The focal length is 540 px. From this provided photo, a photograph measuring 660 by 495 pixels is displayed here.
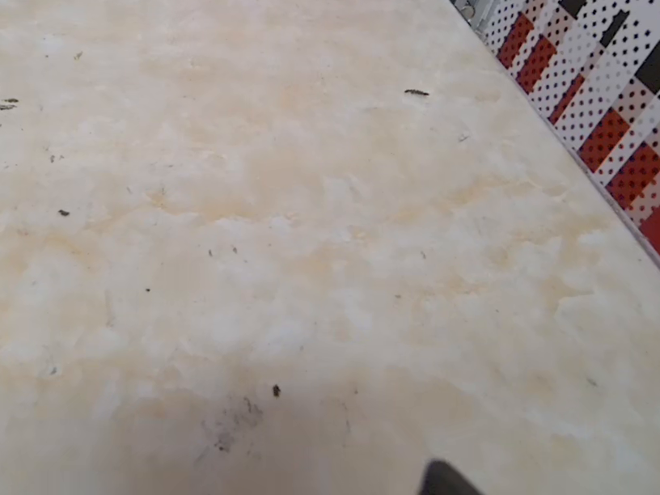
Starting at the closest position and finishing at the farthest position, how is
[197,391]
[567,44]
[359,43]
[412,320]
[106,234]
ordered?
[197,391] → [106,234] → [412,320] → [359,43] → [567,44]

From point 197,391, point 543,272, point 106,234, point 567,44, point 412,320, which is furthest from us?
point 567,44

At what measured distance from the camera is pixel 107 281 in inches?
8.06

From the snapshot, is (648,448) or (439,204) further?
(439,204)

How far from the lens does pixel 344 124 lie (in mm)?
304

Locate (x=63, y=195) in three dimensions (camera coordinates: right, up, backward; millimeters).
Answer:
(-118, 21, -222)

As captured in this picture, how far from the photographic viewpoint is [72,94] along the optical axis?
26.3cm

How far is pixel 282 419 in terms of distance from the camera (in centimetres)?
19.5

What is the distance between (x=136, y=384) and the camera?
0.185m

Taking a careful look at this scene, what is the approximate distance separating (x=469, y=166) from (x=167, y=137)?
0.155m

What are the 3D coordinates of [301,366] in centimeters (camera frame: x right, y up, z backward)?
(-1.2, -4.0, -20.9)

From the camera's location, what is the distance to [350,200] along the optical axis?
26.9cm

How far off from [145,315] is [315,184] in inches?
4.18

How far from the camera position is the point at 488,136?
0.326 meters

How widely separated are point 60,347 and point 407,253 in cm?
15.1

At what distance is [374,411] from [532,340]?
7.6cm

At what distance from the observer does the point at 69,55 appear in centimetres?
28.2

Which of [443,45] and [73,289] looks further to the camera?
[443,45]

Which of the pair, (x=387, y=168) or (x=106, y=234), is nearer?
(x=106, y=234)

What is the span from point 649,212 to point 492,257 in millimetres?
155

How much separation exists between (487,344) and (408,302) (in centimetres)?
3.1

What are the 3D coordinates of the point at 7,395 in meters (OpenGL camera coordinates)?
(-0.108, -0.048, -0.167)

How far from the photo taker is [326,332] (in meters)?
0.222
